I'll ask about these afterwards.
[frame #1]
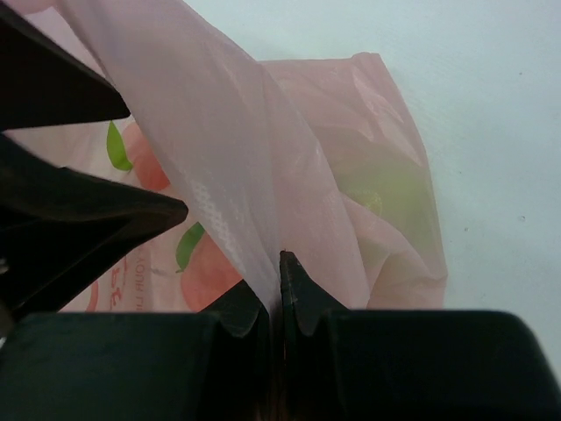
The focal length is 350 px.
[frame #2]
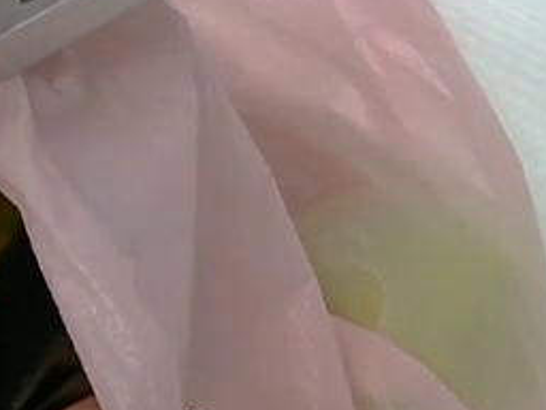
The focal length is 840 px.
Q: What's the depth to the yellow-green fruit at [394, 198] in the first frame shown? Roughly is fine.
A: 26 centimeters.
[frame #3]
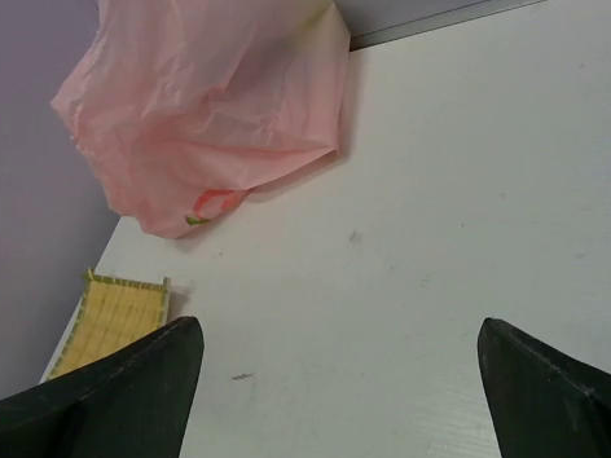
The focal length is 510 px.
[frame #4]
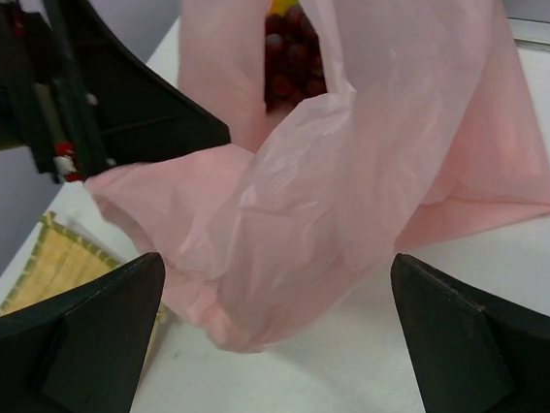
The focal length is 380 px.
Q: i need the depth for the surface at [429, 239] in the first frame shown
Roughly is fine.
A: It's about 25 centimeters away.
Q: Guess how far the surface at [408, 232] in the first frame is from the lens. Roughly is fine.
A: Roughly 25 centimeters from the viewpoint.
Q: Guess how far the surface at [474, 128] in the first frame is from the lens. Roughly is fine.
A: Estimated at 26 centimeters.
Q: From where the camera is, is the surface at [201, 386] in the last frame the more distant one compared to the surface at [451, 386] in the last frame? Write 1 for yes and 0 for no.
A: 1
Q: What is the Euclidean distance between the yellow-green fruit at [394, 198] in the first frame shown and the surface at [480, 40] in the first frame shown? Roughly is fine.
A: Around 15 centimeters.
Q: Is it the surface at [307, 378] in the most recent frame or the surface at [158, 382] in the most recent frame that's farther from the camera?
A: Looks like the surface at [158, 382] in the most recent frame.
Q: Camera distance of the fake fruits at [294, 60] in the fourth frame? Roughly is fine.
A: Roughly 35 centimeters from the viewpoint.
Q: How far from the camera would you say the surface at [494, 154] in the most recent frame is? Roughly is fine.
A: Depth: 28 centimeters.
